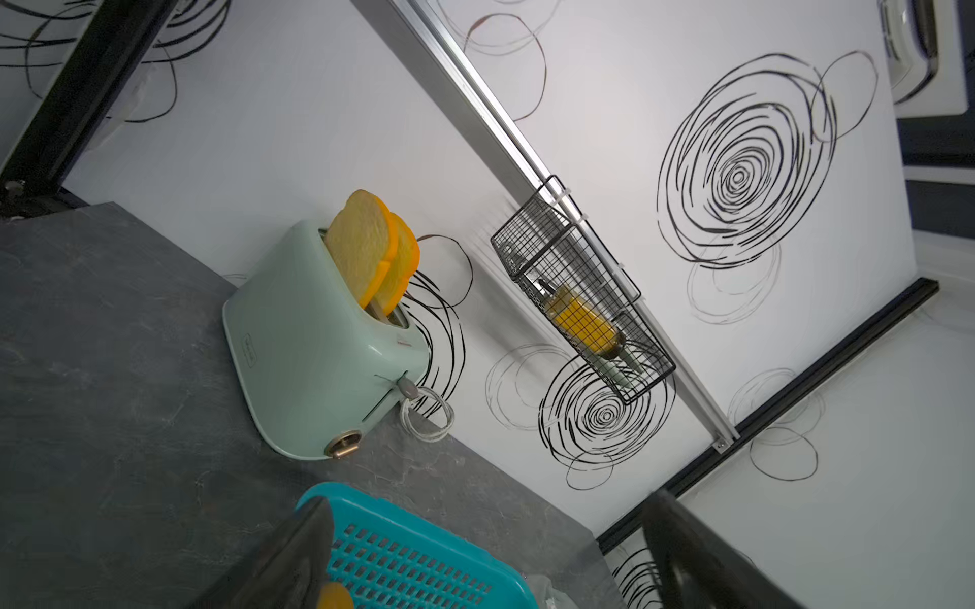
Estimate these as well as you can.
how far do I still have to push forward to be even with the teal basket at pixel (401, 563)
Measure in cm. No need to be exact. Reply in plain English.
To be level with the teal basket at pixel (401, 563), the gripper must still advance 11 cm.
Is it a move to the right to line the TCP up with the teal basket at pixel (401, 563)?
No
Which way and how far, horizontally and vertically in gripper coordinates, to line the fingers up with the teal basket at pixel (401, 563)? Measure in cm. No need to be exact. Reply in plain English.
The sideways and vertical offset from the gripper's axis to the teal basket at pixel (401, 563) is 7 cm left and 23 cm down.
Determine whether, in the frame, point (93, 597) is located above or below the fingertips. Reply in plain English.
In the frame, point (93, 597) is below the fingertips.
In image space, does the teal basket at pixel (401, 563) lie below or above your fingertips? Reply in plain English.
The teal basket at pixel (401, 563) appears below the fingertips in the picture.
